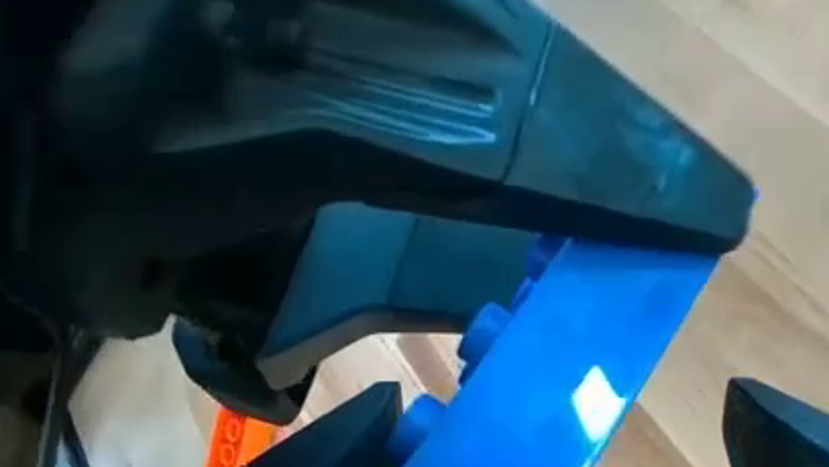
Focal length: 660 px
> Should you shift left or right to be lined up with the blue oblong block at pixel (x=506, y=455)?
Left
